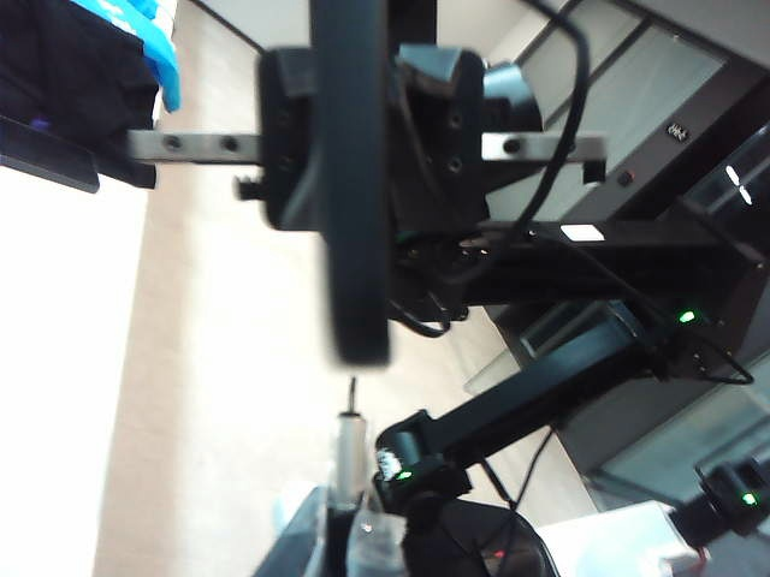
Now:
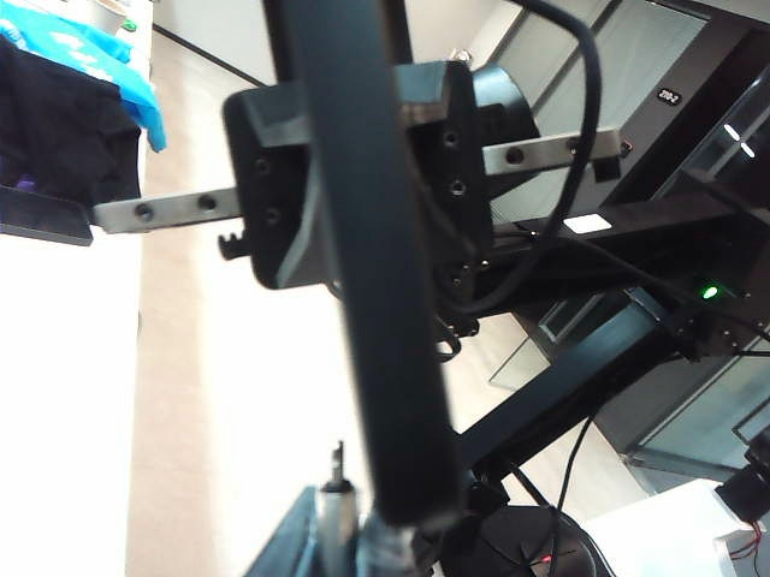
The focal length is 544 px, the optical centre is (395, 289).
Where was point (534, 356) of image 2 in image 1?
[510, 367]
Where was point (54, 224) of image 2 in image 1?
[63, 166]
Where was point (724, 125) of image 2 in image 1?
[726, 167]
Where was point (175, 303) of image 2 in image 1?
[164, 267]
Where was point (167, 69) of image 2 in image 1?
[189, 34]
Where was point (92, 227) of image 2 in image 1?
[99, 176]
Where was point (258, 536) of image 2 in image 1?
[217, 506]
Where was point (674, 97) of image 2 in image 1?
[681, 134]
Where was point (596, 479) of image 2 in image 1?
[555, 495]
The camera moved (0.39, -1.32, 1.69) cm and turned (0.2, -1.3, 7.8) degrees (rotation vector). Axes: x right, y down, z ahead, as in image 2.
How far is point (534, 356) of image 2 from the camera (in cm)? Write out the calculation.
Same point in image 1: (510, 367)
Lens distortion: small
With the camera's turn undone = (510, 367) rotated by (-0.2, 1.3, -7.8) degrees = (533, 352)
Disparity in y = 352 - 356 = -4 px, too small to triangulate
Depth ≈ 339.7 cm
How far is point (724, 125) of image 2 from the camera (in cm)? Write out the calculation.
Same point in image 1: (726, 167)
Lens distortion: small
With the camera's turn undone = (726, 167) rotated by (-0.2, 1.3, -7.8) degrees = (723, 122)
Disparity in y = 122 - 125 = -3 px, too small to triangulate
Depth ≈ 297.8 cm
